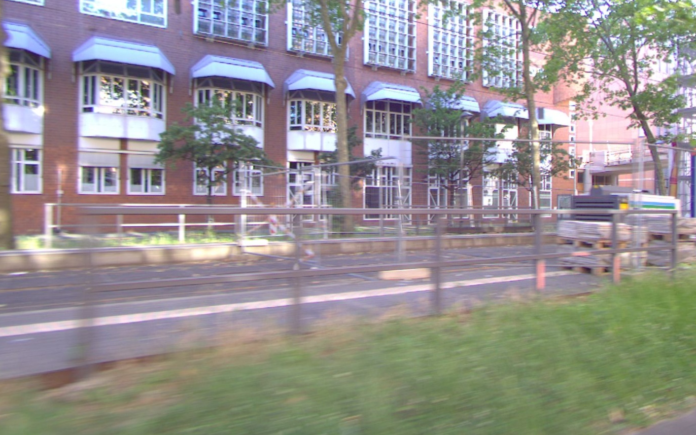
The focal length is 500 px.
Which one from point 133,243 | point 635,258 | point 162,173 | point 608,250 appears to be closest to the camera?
point 608,250

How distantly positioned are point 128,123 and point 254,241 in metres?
16.6

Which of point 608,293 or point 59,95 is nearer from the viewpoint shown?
point 608,293

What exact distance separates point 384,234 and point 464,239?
3.04 metres

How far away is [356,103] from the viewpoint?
33.1m

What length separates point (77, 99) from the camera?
25.3 meters

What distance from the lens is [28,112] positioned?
78.5 feet

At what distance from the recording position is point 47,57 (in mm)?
24518

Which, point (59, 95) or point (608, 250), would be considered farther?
point (59, 95)

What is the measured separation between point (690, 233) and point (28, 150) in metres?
31.9

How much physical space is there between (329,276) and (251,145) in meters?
17.4

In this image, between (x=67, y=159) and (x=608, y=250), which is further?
(x=67, y=159)

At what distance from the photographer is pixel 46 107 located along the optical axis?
2465 cm

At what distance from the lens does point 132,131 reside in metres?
25.9

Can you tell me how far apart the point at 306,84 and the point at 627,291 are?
2777cm

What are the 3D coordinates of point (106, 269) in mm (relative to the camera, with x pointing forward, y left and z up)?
(9756, 4545, -943)

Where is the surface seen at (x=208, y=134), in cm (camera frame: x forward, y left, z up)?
(2359, 648, 375)

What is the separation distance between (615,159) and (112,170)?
39.4 m

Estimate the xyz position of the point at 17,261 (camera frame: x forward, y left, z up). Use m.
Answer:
(10.29, 6.51, -0.82)

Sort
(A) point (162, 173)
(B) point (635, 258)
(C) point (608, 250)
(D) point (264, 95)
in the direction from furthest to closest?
(D) point (264, 95) → (A) point (162, 173) → (B) point (635, 258) → (C) point (608, 250)

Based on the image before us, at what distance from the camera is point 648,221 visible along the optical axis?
846cm

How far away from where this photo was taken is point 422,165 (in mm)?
31404

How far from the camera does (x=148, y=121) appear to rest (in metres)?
26.2
